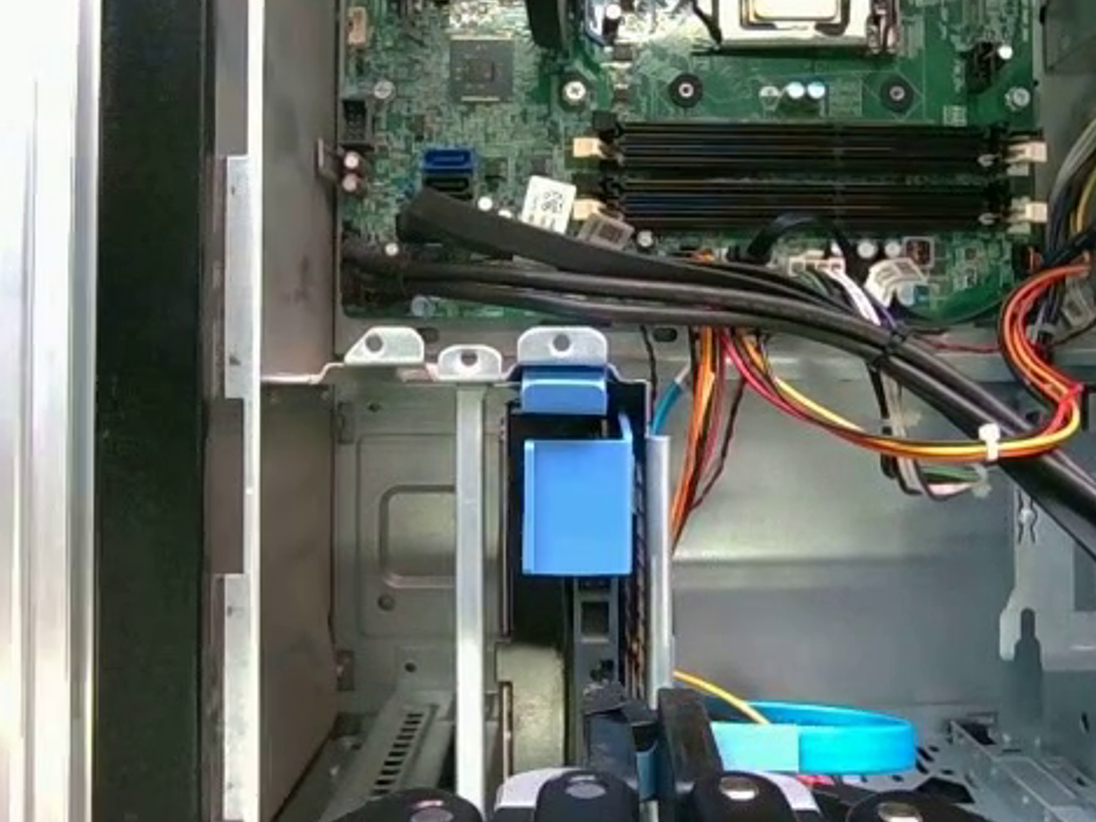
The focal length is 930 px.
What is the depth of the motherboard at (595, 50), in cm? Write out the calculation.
True span ≈ 24.6 cm
Opposite edges: (343, 50), (1033, 50)
Apparent span = 1033 - 343 = 690 px
Depth = focal length × true span / apparent span = 930 × 24.6 / 690 = 33.2 cm
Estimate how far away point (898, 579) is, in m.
0.341
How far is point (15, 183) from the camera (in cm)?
33.3
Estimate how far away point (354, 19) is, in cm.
32.1
